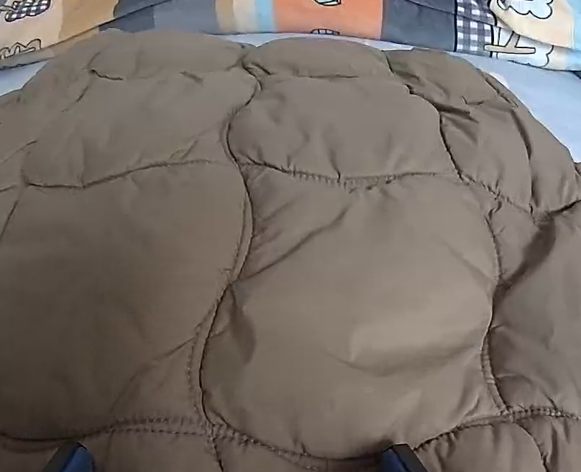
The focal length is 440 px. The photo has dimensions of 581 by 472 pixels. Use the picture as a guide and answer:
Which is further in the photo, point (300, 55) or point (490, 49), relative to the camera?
point (490, 49)

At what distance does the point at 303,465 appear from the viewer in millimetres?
104

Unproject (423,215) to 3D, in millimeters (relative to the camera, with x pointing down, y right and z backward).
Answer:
(-8, 47, -152)

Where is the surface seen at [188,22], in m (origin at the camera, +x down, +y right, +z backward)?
(-0.380, -0.162, -0.688)

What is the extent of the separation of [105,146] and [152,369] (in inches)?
3.97

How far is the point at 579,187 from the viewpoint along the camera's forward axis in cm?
18.9

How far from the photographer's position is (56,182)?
0.158 meters

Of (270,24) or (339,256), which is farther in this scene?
(270,24)

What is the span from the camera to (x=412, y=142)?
17.7cm

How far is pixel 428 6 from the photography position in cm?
62.3

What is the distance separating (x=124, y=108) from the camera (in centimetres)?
19.0

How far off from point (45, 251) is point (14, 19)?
0.831 m

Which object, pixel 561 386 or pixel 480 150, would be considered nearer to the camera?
pixel 561 386

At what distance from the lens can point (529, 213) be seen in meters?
0.177

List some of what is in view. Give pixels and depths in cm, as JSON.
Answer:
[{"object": "whole jacket", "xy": [244, 280], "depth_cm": 13.0}, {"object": "rolled patchwork blanket", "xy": [316, 7], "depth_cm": 64.5}]

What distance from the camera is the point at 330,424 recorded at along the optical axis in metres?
0.109

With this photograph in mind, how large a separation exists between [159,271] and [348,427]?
7.1cm

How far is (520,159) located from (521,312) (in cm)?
8.7
